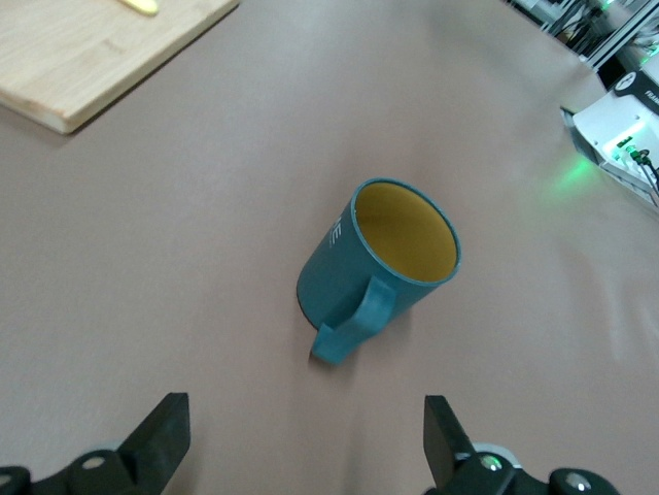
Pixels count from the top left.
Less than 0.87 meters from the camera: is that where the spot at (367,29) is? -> yes
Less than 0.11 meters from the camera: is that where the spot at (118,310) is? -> no
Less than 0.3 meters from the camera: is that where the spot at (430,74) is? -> no
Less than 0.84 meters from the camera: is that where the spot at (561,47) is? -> no
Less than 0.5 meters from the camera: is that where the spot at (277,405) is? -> yes
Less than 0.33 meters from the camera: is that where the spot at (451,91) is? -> no
